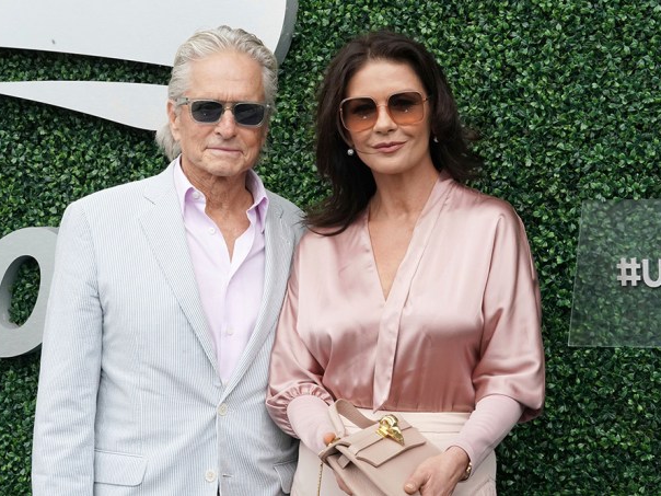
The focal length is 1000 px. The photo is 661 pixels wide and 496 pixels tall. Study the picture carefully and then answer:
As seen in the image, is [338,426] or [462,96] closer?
[338,426]

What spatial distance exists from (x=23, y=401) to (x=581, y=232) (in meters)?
2.40

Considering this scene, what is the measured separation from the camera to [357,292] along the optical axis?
9.02 ft

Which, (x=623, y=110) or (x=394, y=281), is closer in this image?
(x=394, y=281)

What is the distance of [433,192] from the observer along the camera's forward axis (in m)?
2.81

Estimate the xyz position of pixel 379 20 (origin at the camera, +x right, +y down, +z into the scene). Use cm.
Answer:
(19, -88, 385)

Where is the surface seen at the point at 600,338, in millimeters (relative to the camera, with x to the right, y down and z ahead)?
(963, 324, 3573)

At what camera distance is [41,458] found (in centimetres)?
264

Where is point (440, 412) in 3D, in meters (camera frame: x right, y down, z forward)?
(0.29, 0.43, 2.65)

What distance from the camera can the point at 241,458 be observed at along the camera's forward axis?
8.91ft

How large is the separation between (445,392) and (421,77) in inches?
34.4

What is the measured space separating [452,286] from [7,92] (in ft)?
8.02

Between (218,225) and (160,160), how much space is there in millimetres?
1329

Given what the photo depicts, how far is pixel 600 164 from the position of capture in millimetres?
3571

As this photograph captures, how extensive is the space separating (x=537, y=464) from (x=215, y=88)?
1.85 m

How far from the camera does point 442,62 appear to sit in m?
3.77

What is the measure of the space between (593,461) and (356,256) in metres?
1.37

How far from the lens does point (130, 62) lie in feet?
13.6

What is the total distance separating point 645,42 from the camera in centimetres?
356

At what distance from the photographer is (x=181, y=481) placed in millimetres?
2665
